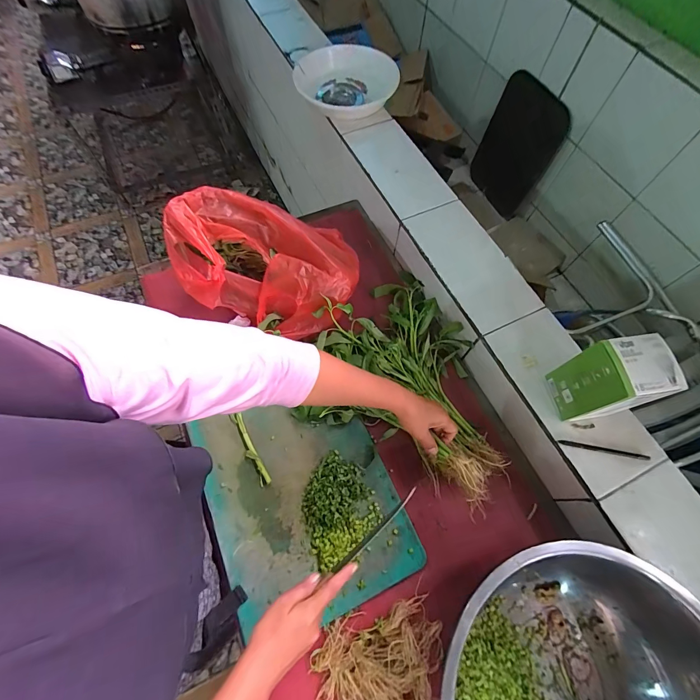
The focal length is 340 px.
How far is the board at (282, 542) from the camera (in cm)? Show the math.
Edge pixels: (270, 408), (327, 623)
True span across the line of sight ≈ 37.3 cm
Span in pixels = √((327 − 270)² + (623 − 408)²) = 222 px
Depth = focal length × true span / span in pixels = 340 × 37.3 / 222 = 57.1 cm
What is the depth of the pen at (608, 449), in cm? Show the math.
Edge pixels: (556, 441), (650, 459)
True span across the line of sight ≈ 14.9 cm
Span in pixels = √((650 − 556)² + (459 − 441)²) = 96 px
Depth = focal length × true span / span in pixels = 340 × 14.9 / 96 = 52.8 cm
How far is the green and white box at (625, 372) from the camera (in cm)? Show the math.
Edge pixels: (551, 396), (674, 355)
True span across the line of sight ≈ 19.0 cm
Span in pixels = √((674 − 551)² + (396 − 355)²) = 130 px
Depth = focal length × true span / span in pixels = 340 × 19.0 / 130 = 49.7 cm
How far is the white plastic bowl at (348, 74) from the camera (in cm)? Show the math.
Edge pixels: (293, 82), (399, 82)
True span across the line of sight ≈ 26.6 cm
Span in pixels = 399 − 293 = 106 px
Depth = focal length × true span / span in pixels = 340 × 26.6 / 106 = 85.3 cm
